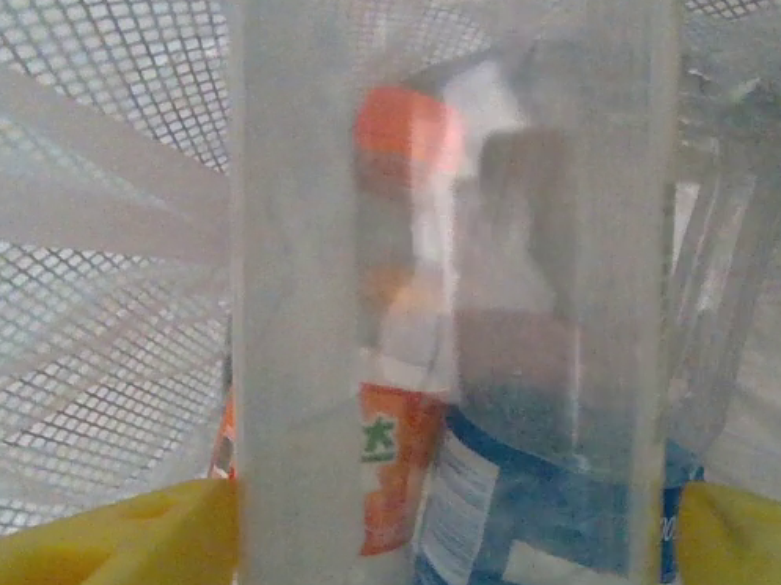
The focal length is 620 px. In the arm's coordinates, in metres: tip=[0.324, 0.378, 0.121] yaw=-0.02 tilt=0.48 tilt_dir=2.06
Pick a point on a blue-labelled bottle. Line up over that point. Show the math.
Blue-labelled bottle: at (531, 544)
Spot straight below the gripper: (536, 383)
Gap right in the image: about 0.007 m
Gap up in the image: about -0.026 m
Image right, in the arm's axes = (cos(yaw), sin(yaw)) = (cos(-0.02), sin(-0.02)) = (1.000, -0.020)
Image up, in the arm's axes = (-sin(yaw), cos(yaw)) = (0.020, 1.000)
Move = gap right * image right + gap up * image up = 0.007 * (1.000, -0.020) + (-0.026) * (0.020, 1.000) = (0.006, -0.026) m
Target = tip + move = (0.324, 0.378) + (0.006, -0.026) = (0.330, 0.352) m
Length of the move = sqrt(0.006^2 + (-0.026)^2) = 0.027 m
Lined up to begin with (within 0.02 m)? 0.027 >= 0.02, so no
